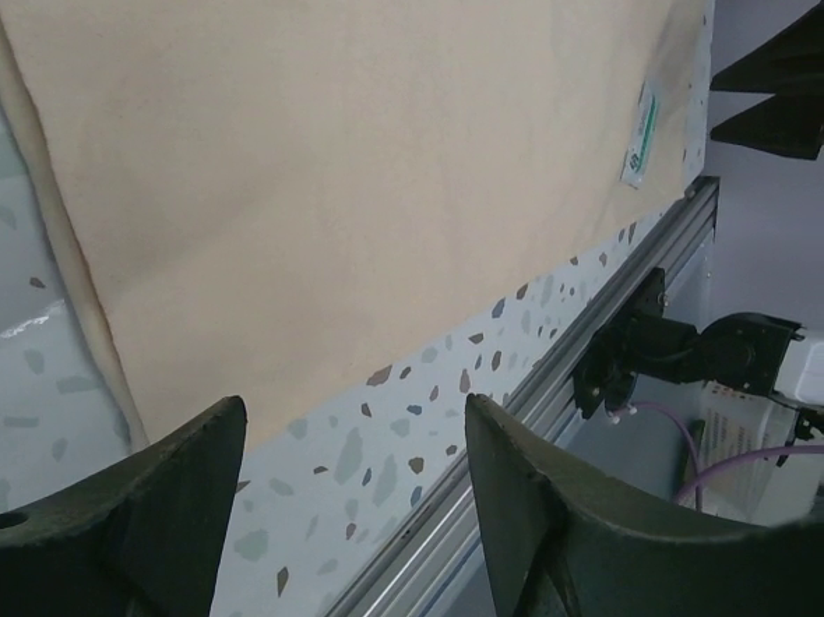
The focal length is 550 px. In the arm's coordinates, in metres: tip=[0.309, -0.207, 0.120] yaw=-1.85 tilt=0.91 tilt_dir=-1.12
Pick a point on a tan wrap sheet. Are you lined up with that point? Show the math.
Tan wrap sheet: at (303, 168)
Spot straight below the gripper: (186, 319)
Error right in the image: about 0.061 m
Error up in the image: about 0.057 m
Image right, in the arm's axes = (cos(yaw), sin(yaw)) = (cos(-1.85), sin(-1.85)) = (-0.276, -0.961)
Image up, in the arm's axes = (-sin(yaw), cos(yaw)) = (0.961, -0.276)
Move = error right * image right + error up * image up = 0.061 * (-0.276, -0.961) + 0.057 * (0.961, -0.276) = (0.038, -0.074) m
Goal = tip + move = (0.309, -0.207) + (0.038, -0.074) = (0.347, -0.281) m
Distance to move = sqrt(0.038^2 + (-0.074)^2) = 0.083 m
Lined up (within 0.02 m)? 0.083 >= 0.02, so no
